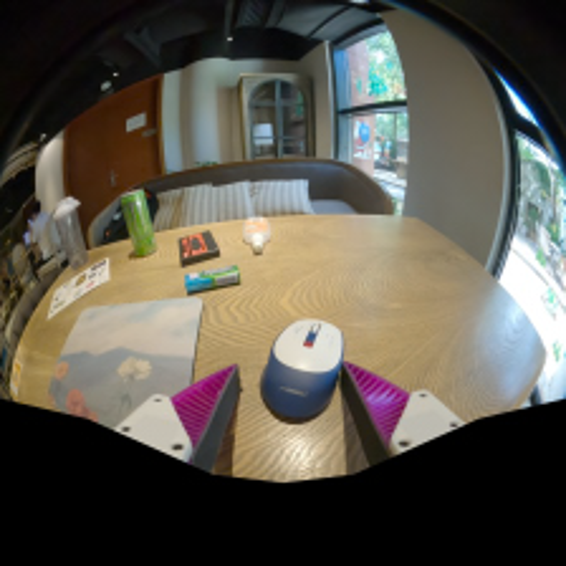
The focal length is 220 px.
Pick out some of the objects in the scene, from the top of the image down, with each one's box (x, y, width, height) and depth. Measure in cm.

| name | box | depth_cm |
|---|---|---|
| arched glass cabinet | [240, 73, 73, 86] | 195.3 |
| brown sofa | [86, 159, 308, 89] | 136.6 |
| striped pillow | [250, 179, 63, 38] | 119.2 |
| striped pillow | [215, 179, 40, 43] | 117.9 |
| striped pillow | [182, 184, 35, 43] | 118.6 |
| green can | [121, 190, 36, 68] | 37.7 |
| striped pillow | [154, 190, 28, 42] | 120.9 |
| clear plastic bottle | [243, 217, 27, 38] | 44.7 |
| black and red box | [179, 230, 41, 38] | 41.8 |

